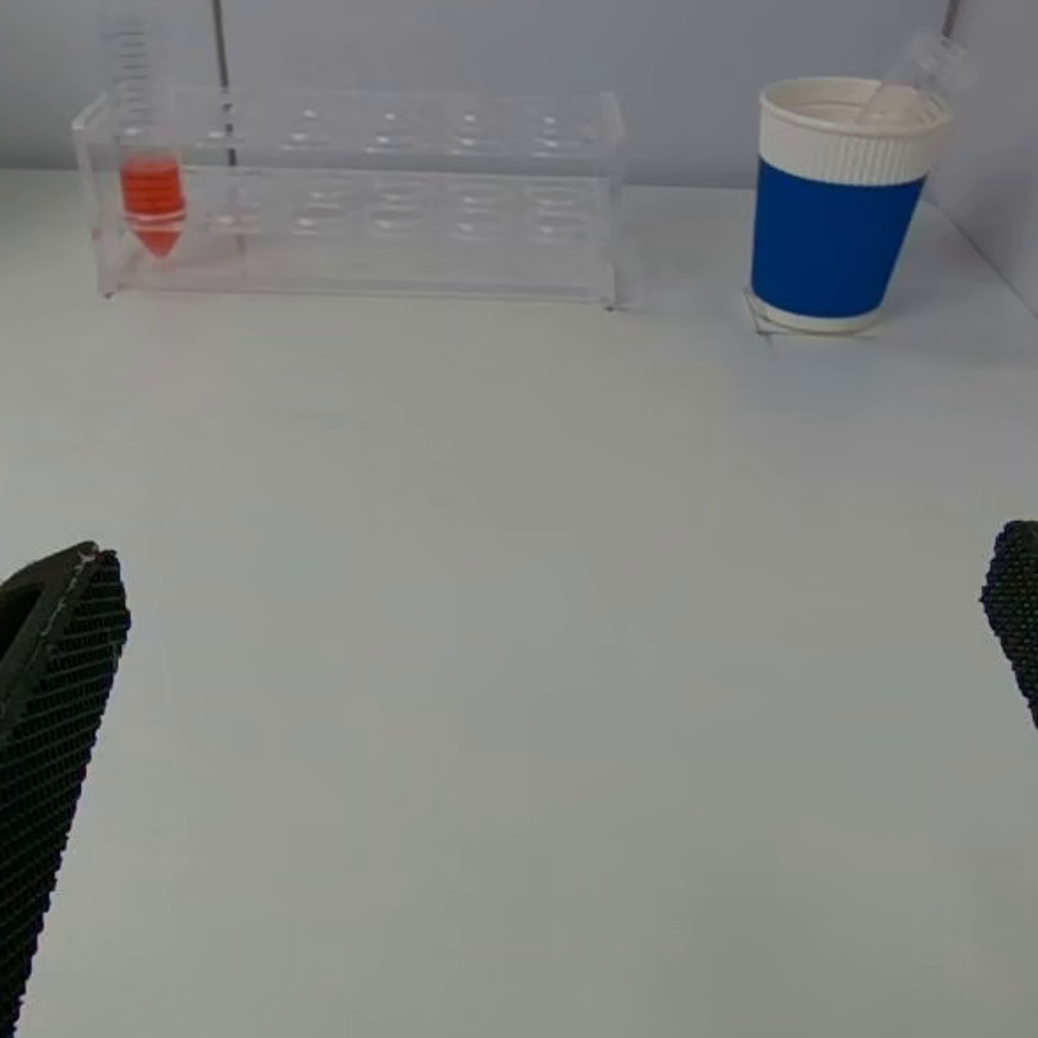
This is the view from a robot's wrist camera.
object length the cup at (839, 163) = 109 mm
the cup at (839, 163) grasp width = 62 mm
estimated depth of the cup at (839, 163) = 452 mm
